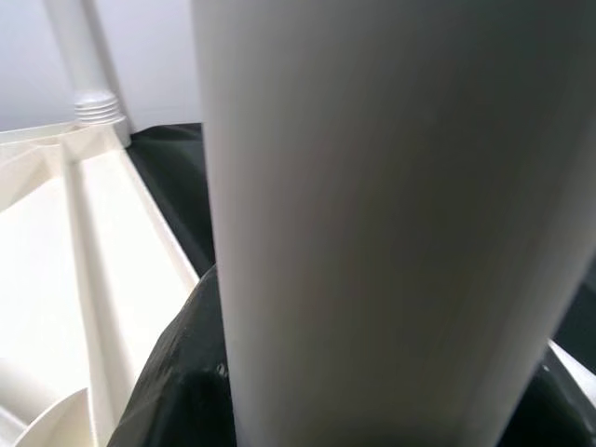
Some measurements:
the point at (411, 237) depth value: 1.9 inches
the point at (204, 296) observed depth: 2.6 inches
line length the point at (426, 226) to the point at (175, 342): 1.7 inches
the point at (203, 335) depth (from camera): 2.4 inches
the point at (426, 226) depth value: 1.8 inches
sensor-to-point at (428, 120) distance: 1.7 inches
